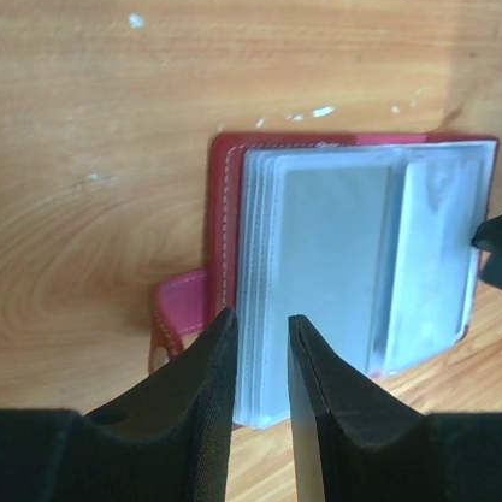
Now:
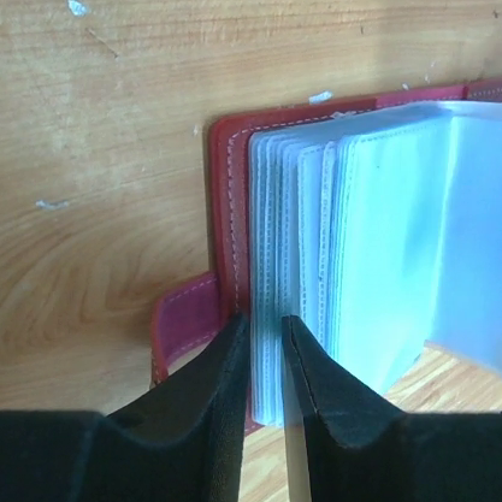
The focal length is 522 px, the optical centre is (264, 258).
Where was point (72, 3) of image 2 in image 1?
[131, 17]
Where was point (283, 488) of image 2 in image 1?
[282, 476]
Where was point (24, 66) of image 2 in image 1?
[90, 64]
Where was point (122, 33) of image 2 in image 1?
[167, 44]
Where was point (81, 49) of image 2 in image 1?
[134, 54]
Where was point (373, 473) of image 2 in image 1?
on the gripper
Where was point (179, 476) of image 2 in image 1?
on the gripper
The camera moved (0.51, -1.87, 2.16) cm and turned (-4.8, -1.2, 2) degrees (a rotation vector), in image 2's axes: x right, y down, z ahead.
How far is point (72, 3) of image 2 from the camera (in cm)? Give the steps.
Same point in image 1: (131, 17)
Lens distortion: small
With the camera's turn undone = (131, 17) rotated by (4.8, 1.2, -2) degrees = (128, -32)
Shift in x = 128 − 72 = 56 px
Pixels from centre = 128 − 264 = -136 px
Depth = (focal length × move right − pixels from centre × move ahead) ÷ shift = (522 × 0.51 − (-136) × 2.16) ÷ 56 = (266.22 − (-293.76)) ÷ 56 = 559.98 ÷ 56 = 10.0 cm
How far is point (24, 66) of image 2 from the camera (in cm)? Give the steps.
Same point in image 1: (90, 64)
Lens distortion: small
With the camera's turn undone = (90, 64) rotated by (4.8, 1.2, -2) degrees = (89, 20)
Shift in x = 89 − 24 = 65 px
Pixels from centre = 89 − 264 = -175 px
Depth = (focal length × move right − pixels from centre × move ahead) ÷ shift = (522 × 0.51 − (-175) × 2.16) ÷ 65 = (266.22 − (-378)) ÷ 65 = 644.22 ÷ 65 = 9.9 cm
